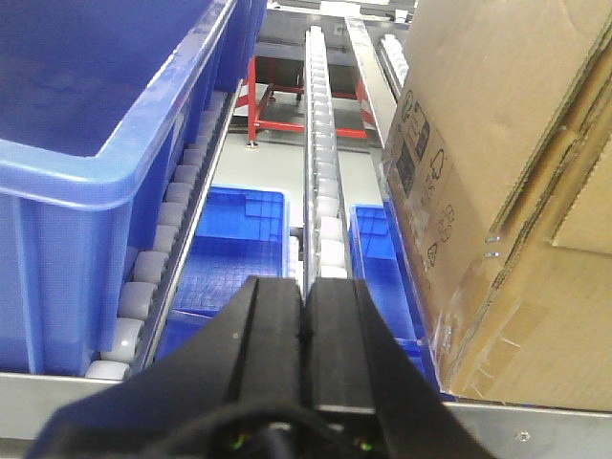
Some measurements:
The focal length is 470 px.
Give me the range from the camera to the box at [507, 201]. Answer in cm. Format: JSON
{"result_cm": 23.8}

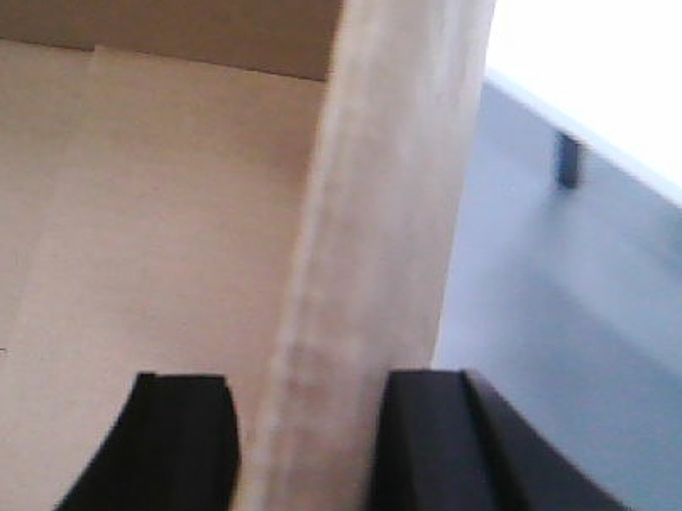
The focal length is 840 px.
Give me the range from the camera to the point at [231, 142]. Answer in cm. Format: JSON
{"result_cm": 32.9}

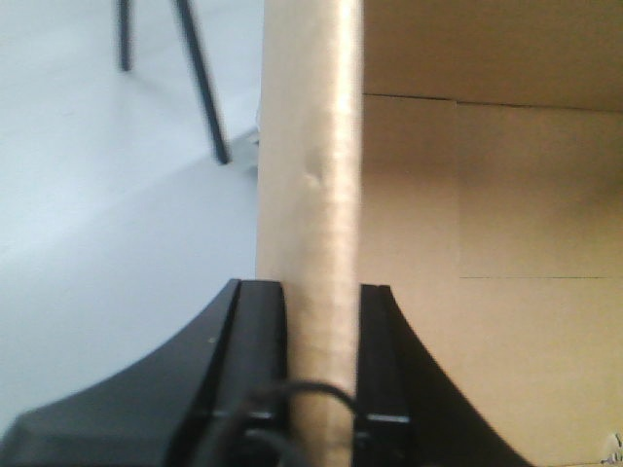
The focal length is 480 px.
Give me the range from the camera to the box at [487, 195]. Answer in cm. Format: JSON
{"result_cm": 35.7}

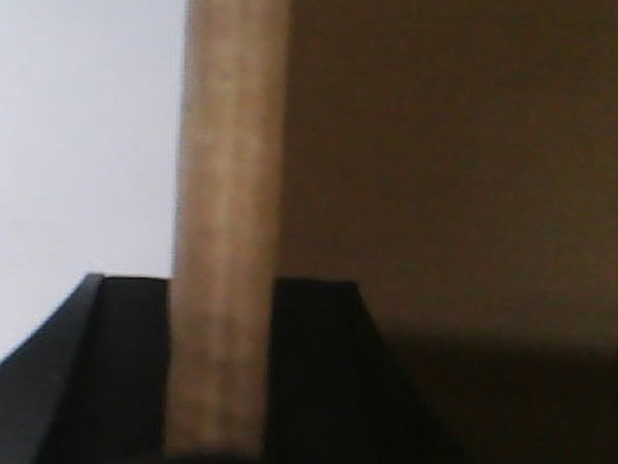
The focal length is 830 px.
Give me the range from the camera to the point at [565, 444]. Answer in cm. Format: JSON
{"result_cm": 31.2}

